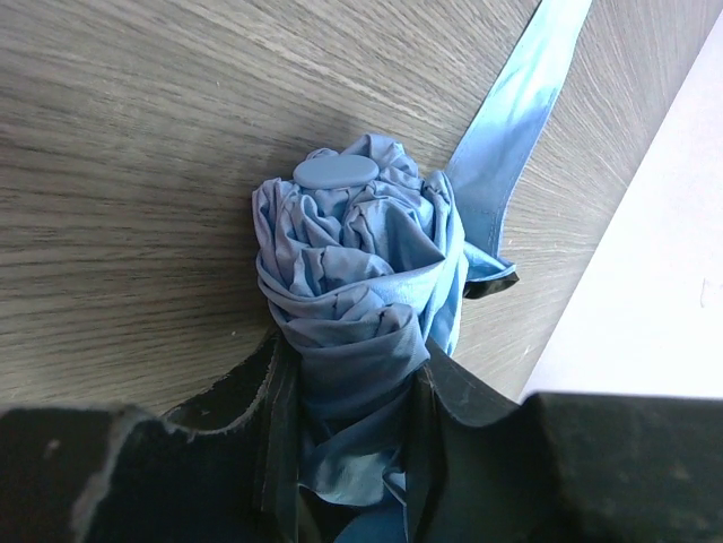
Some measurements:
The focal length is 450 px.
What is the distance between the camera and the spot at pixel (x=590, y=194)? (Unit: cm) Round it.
Estimated at 42 centimeters.
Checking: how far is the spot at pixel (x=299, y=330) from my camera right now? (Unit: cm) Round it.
10 centimeters or so.
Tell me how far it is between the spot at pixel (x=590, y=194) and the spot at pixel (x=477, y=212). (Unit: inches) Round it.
Around 10 inches.
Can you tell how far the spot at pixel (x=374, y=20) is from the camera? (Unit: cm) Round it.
Depth: 12 centimeters.
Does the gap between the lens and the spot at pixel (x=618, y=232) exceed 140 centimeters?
no
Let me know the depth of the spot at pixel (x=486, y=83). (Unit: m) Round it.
Close to 0.18 meters.
